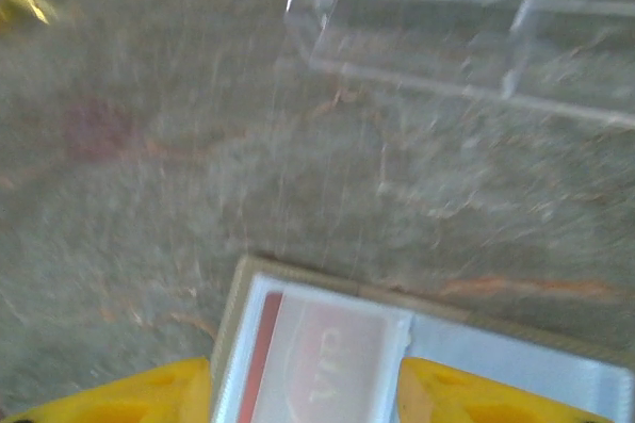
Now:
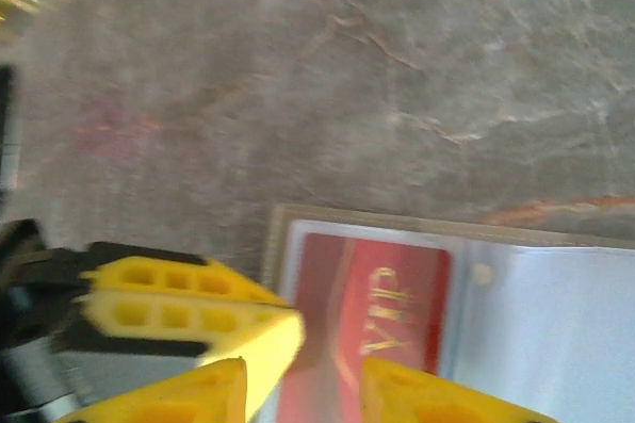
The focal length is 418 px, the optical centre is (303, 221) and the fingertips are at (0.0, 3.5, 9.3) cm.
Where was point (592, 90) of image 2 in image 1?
[541, 193]
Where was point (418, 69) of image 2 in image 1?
[407, 149]
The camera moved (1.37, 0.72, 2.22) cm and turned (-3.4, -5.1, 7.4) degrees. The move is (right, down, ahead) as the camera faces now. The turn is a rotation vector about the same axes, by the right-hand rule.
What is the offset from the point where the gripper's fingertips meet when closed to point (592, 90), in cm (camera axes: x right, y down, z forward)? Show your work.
In image 1: (541, 193)
Lens distortion: small
Without the rotation = (541, 193) rotated by (3.4, 5.1, -7.4) degrees = (587, 131)
Disparity in y = 131 − 90 = 41 px
Pixels from centre = 131 − 221 = -90 px
Depth = (focal length × move down − pixels from centre × move ahead) ÷ disparity = (418 × 0.72 − (-90) × 2.22) ÷ 41 = (300.96 − (-199.8)) ÷ 41 = 500.76 ÷ 41 = 12.2 cm
Right of the camera ≈ 8.6 cm
Down from the camera ≈ -3.9 cm
Offset = (right, down, depth) − fingertips = (8.6, -3.9, 12.2) − (0.0, 3.5, 9.3) = (8.6, -7.4, 2.9) cm
Would the fingertips close on that exact spot? no
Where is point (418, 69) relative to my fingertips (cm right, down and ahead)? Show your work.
In image 1: (407, 149)
Lens distortion: small
Without the rotation = (407, 149) rotated by (3.4, 5.1, -7.4) degrees = (437, 105)
Disparity in y = 105 − 69 = 36 px
Pixels from centre = 105 − 221 = -116 px
Depth = (focal length × move down − pixels from centre × move ahead) ÷ disparity = (418 × 0.72 − (-116) × 2.22) ÷ 36 = (300.96 − (-257.52)) ÷ 36 = 558.48 ÷ 36 = 15.5 cm
Right of the camera = (x − centre x) × depth ÷ focal length = (418 − 303) × 15.5 ÷ 418 = 4.3 cm
Down from the camera = (y − centre y) × depth ÷ focal length = (69 − 221) × 15.5 ÷ 418 = -5.6 cm
Offset = (right, down, depth) − fingertips = (4.3, -5.6, 15.5) − (0.0, 3.5, 9.3) = (4.3, -9.1, 6.2) cm
Would the fingertips close on that exact spot? no
